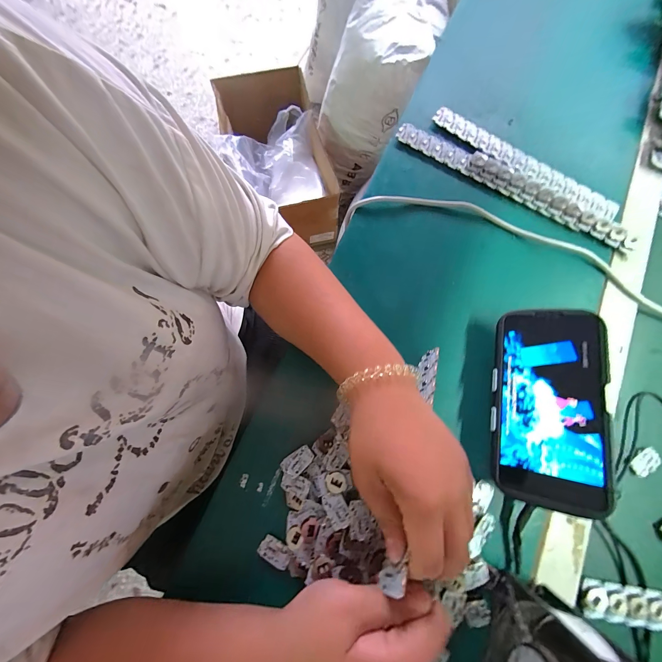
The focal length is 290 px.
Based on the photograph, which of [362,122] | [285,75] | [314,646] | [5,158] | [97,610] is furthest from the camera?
[285,75]

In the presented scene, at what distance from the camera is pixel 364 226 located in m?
0.352

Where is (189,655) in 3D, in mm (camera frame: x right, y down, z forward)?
(-99, 226, 202)

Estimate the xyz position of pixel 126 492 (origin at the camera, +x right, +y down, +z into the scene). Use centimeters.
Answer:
(-16.1, 12.7, 22.7)

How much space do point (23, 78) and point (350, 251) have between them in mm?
275

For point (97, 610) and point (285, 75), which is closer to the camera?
point (97, 610)

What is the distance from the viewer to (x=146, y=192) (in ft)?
0.522

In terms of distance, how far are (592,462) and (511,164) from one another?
0.348m

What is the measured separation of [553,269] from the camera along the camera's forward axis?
0.339 meters

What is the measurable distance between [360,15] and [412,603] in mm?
1165

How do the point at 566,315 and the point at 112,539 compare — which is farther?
the point at 566,315

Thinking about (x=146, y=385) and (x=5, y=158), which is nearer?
(x=5, y=158)

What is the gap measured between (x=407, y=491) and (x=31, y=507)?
0.730 ft

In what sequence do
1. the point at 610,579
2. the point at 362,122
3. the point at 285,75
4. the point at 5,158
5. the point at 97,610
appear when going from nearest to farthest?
the point at 5,158, the point at 97,610, the point at 610,579, the point at 362,122, the point at 285,75

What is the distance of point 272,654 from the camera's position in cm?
18.8

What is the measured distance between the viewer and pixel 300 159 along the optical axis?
3.251ft

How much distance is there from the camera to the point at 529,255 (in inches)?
13.65

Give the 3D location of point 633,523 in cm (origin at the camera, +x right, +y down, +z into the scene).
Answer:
(30.0, 19.1, 28.7)

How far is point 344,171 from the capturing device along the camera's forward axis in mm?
1058

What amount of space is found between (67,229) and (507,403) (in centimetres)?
34.6

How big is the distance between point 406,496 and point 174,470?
0.739ft

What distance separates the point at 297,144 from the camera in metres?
0.993

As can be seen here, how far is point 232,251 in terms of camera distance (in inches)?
9.38
